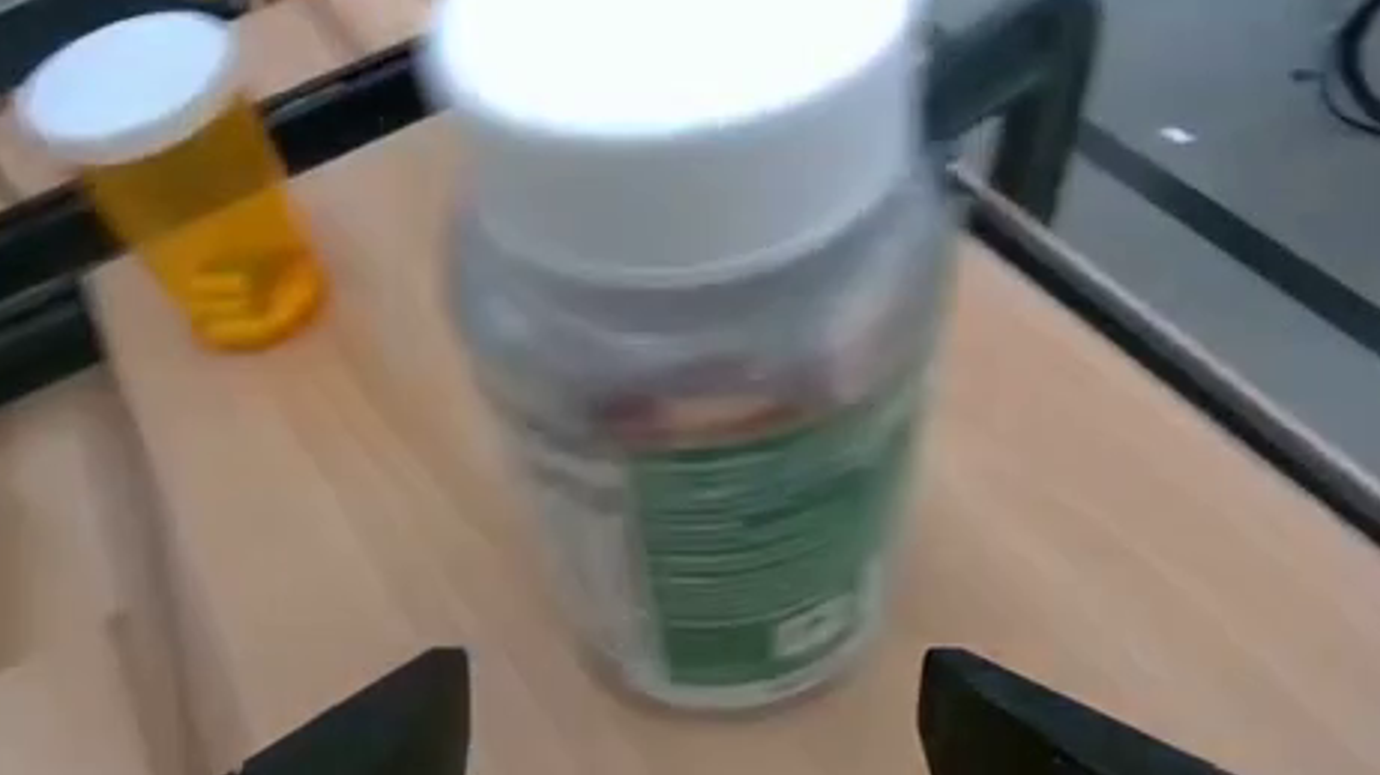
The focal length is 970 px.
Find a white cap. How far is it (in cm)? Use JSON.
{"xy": [687, 103], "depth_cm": 8.6}
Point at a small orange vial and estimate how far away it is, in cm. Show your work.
Location: (133, 106)
Endpoints: (103, 217), (274, 152)
Apparent size = sqrt((274 - 103)^2 + (217 - 152)^2) = 183 px
Physical size: about 4.0 cm
Depth = focal length * physical size / apparent size = 970 * 4.0 / 183 = 21.2 cm
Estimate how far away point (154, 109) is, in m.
0.19
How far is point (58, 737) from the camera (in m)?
0.24
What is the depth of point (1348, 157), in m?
1.45
